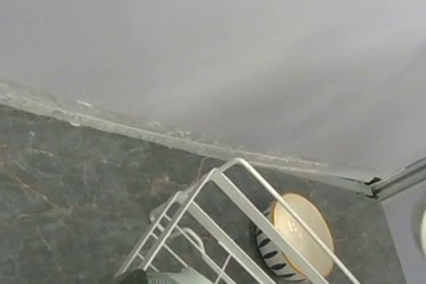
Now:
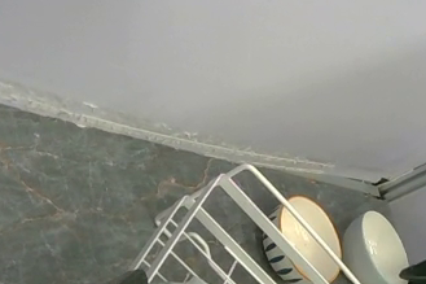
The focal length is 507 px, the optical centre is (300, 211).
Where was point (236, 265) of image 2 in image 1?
[230, 259]
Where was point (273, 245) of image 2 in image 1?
[267, 240]
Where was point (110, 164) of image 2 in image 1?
[105, 161]
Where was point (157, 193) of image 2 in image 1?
[151, 191]
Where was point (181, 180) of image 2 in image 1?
[175, 178]
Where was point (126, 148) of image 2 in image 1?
[120, 146]
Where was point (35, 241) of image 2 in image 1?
[31, 236]
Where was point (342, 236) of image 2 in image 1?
[335, 234]
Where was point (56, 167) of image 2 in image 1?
[51, 165]
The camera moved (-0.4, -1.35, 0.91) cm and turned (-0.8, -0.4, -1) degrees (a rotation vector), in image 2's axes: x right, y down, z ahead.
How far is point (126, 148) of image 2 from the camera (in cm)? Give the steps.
In image 1: (120, 146)
Lens distortion: small
Without the rotation = (120, 146) rotated by (0.8, 0.4, 1) degrees = (125, 136)
Disparity in y = 136 - 148 = -12 px
Pixels from centre = 136 - 211 = -75 px
Depth = (focal length * move down - pixels from centre * move ahead) / disparity = (507 * (-1.35) - (-75) * 0.91) / (-12) = (-684.45 - (-68.25)) / (-12) = -616.2 / (-12) = 51.4 cm
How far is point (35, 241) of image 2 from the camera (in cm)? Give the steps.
In image 1: (31, 236)
Lens distortion: small
Without the rotation = (31, 236) rotated by (0.8, 0.4, 1) degrees = (35, 224)
Disparity in y = 224 - 241 = -17 px
Pixels from centre = 224 - 211 = 13 px
Depth = (focal length * move down - pixels from centre * move ahead) / disparity = (507 * (-1.35) - 13 * 0.91) / (-17) = (-684.45 - 11.83) / (-17) = -696.28 / (-17) = 41.0 cm
